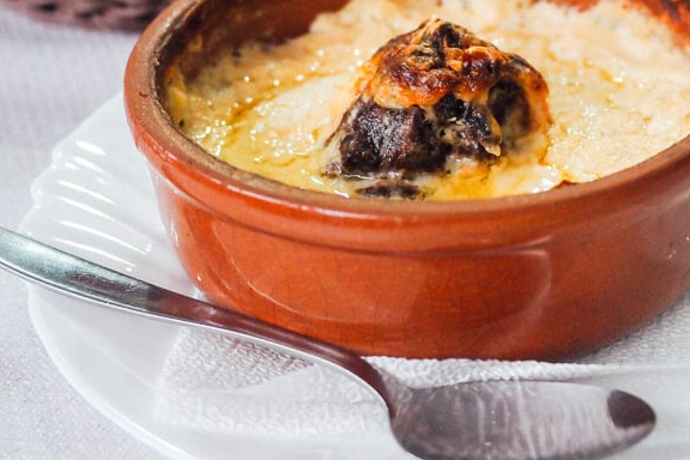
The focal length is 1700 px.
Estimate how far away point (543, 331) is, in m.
0.41
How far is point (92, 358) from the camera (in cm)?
41.6
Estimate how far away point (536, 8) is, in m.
0.54
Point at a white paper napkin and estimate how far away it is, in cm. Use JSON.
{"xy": [645, 364], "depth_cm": 41.4}
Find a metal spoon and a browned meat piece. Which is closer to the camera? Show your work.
Metal spoon: at (413, 412), depth ≈ 39.6 cm
Browned meat piece: at (436, 109), depth ≈ 45.1 cm
Depths: 39.6 < 45.1
Closer to the camera: metal spoon
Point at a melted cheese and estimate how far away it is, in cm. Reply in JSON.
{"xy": [566, 46], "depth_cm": 51.4}
